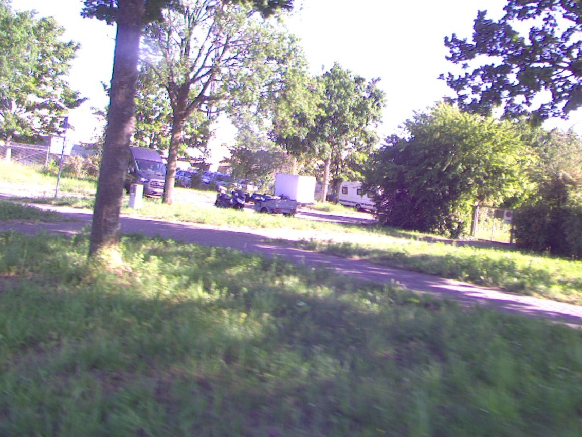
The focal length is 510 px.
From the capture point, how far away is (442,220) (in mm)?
21595

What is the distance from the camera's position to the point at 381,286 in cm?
675

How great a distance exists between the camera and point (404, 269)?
9.31 metres

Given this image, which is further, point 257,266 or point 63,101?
point 63,101

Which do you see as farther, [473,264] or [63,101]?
[63,101]

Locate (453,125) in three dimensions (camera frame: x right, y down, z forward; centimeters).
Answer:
(693, -381, 2076)

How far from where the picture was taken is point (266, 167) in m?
45.4

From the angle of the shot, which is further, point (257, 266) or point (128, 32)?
point (257, 266)

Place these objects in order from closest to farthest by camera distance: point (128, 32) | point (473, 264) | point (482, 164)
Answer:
point (128, 32) → point (473, 264) → point (482, 164)

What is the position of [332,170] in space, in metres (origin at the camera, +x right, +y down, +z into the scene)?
(4.20, -4.54, 49.57)

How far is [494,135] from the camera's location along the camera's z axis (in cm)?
1856

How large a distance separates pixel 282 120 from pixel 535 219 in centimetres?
998

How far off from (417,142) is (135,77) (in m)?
18.3

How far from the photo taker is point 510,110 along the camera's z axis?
11267 mm

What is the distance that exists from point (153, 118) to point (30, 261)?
3454 cm

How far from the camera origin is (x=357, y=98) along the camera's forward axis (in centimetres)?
3922

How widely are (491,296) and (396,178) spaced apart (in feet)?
48.2

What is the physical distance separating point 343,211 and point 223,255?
104 feet

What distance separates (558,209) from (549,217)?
1.67 m

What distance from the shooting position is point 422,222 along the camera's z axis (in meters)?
22.6

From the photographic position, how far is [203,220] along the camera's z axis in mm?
14256

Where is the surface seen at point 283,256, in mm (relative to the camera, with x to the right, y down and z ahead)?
(-114, 684, 9622)

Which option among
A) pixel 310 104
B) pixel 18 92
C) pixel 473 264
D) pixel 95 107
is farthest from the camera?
pixel 95 107
